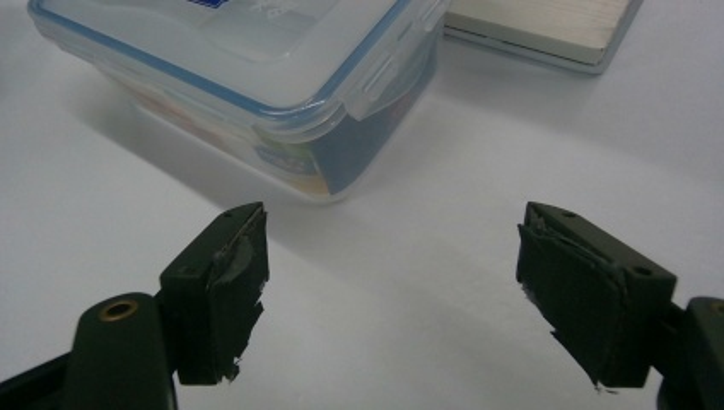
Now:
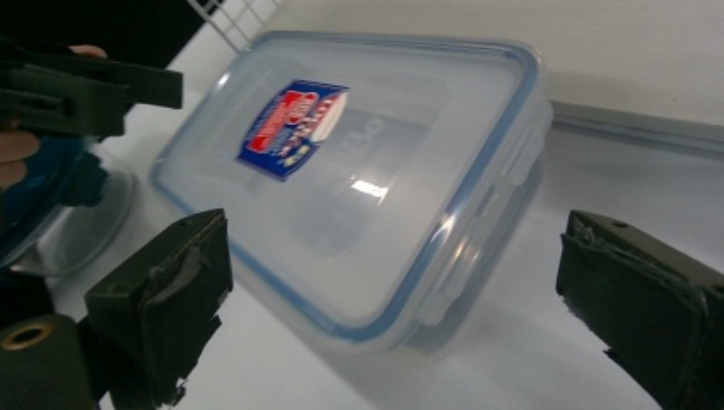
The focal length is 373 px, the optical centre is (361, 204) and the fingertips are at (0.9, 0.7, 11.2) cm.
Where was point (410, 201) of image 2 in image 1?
[351, 10]
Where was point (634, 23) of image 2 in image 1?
out of view
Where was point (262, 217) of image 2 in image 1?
[189, 36]
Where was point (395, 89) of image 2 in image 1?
out of view
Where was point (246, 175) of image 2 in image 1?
[170, 3]
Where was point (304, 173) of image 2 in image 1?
[239, 1]
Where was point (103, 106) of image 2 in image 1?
out of view
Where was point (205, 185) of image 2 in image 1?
[115, 13]
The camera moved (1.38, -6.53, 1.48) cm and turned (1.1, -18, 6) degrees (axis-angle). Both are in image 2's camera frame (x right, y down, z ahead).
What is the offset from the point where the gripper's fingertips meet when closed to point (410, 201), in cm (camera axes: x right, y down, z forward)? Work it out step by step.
Match in image 1: (351, 10)
Lens distortion: small
Without the rotation = (351, 10) rotated by (-1.1, 18, -6) degrees = (450, 9)
Parallax in y = 9 − 201 = -192 px
Pixels from centre = 9 − 204 = -195 px
Depth = (focal length × move down − pixels from centre × move ahead) ÷ parallax = (373 × (-6.53) − (-195) × 1.48) ÷ (-192) = (-2435.69 − (-288.6)) ÷ (-192) = -2147.09 ÷ (-192) = 11.2 cm
Right of the camera = (x − centre x) × depth ÷ focal length = (410 − 361) × 11.2 ÷ 373 = 1.5 cm
Down from the camera = (y − centre y) × depth ÷ focal length = (201 − 204) × 11.2 ÷ 373 = -0.1 cm
From the fingertips = (right, down, depth) − fingertips = (1.5, -0.1, 11.2) − (0.9, 0.7, 11.2) = (0.6, -0.8, 0.0) cm
Is that point where the fingertips would close? yes
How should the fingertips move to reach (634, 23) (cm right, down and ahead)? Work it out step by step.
Match in image 1: out of view, so can't triangulate
Depth by eye ≈ 17.9 cm
Right of the camera ≈ 13.3 cm
Down from the camera ≈ -8.8 cm
From the fingertips = (right, down, depth) − fingertips = (13.3, -8.8, 17.9) − (0.9, 0.7, 11.2) = (12.4, -9.5, 6.7) cm
Is that point where the fingertips would close? no
